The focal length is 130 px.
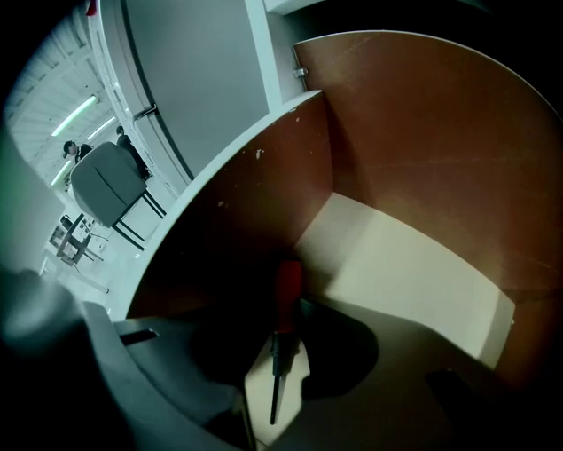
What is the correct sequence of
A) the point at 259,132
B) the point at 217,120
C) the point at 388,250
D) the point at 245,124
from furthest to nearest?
the point at 245,124, the point at 217,120, the point at 388,250, the point at 259,132

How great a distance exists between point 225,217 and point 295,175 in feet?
0.165

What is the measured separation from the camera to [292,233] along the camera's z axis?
110 millimetres

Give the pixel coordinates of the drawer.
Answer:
(397, 265)

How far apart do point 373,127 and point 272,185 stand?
7.4 cm

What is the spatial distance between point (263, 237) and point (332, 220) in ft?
0.235

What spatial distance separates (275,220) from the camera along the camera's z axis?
0.287 feet

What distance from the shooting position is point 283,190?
8.0 cm

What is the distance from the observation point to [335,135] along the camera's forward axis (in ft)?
0.273

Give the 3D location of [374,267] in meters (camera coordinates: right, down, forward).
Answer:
(0.077, 0.035, 0.094)

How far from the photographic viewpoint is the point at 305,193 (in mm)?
99

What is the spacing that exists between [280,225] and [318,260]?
0.047 meters

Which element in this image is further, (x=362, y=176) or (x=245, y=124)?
(x=245, y=124)

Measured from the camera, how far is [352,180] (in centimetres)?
11.0

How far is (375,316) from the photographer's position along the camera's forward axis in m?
0.077

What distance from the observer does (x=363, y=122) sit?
64 mm

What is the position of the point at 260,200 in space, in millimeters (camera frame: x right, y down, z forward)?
(-11, -14, 71)

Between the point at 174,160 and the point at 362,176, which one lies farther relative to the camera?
the point at 174,160
